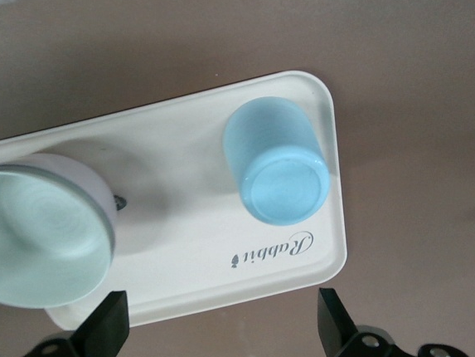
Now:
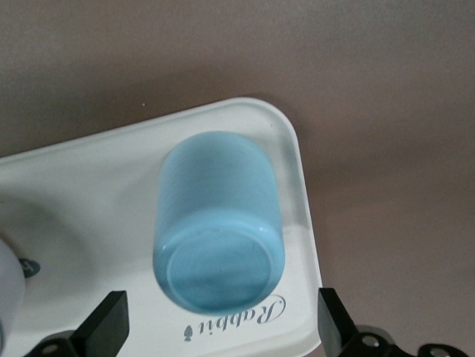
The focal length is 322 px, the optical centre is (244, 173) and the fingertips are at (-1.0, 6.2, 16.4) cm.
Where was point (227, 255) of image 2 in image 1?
[292, 179]
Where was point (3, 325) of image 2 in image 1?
[116, 237]
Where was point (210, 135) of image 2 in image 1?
[267, 99]
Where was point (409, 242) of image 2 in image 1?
[415, 191]
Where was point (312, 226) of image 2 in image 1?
[339, 174]
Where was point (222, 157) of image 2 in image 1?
[282, 114]
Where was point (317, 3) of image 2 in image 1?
out of view
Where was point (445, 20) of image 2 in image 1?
[453, 11]
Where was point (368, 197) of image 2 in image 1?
[384, 152]
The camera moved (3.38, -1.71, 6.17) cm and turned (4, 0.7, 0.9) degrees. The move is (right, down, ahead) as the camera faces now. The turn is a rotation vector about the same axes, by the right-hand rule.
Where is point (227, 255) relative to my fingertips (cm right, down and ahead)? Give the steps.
In image 1: (292, 179)
Lens distortion: small
Without the rotation = (292, 179) rotated by (-4, -0.7, -0.9) degrees = (288, 201)
Parallax in x = 288 − 227 = 61 px
Pixels from centre = 288 − 244 = 44 px
Depth = (focal length × move right − pixels from centre × move ahead) ÷ parallax = (322 × 3.38 − 44 × 6.17) ÷ 61 = (1088.36 − 271.48) ÷ 61 = 816.88 ÷ 61 = 13.4 cm
Right of the camera = (x − centre x) × depth ÷ focal length = (227 − 244) × 13.4 ÷ 322 = -0.7 cm
Down from the camera = (y − centre y) × depth ÷ focal length = (255 − 173) × 13.4 ÷ 322 = 3.4 cm
Offset = (right, down, depth) − fingertips = (-0.7, 3.4, 13.4) − (-1.0, 6.2, 16.4) = (0.3, -2.8, -3.0) cm
Between the fingers? no
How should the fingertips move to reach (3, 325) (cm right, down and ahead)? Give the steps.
In image 1: (116, 237)
Lens distortion: small
Without the rotation = (116, 237) rotated by (-4, -0.7, -0.9) degrees = (110, 263)
Parallax in x = 110 − 3 = 107 px
Pixels from centre = 110 − 244 = -134 px
Depth = (focal length × move right − pixels from centre × move ahead) ÷ parallax = (322 × 3.38 − (-134) × 6.17) ÷ 107 = (1088.36 − (-826.78)) ÷ 107 = 1915.14 ÷ 107 = 17.9 cm
Right of the camera = (x − centre x) × depth ÷ focal length = (3 − 244) × 17.9 ÷ 322 = -13.4 cm
Down from the camera = (y − centre y) × depth ÷ focal length = (325 − 173) × 17.9 ÷ 322 = 8.4 cm
Offset = (right, down, depth) − fingertips = (-13.4, 8.4, 17.9) − (-1.0, 6.2, 16.4) = (-12.4, 2.2, 1.5) cm
Between the fingers? no
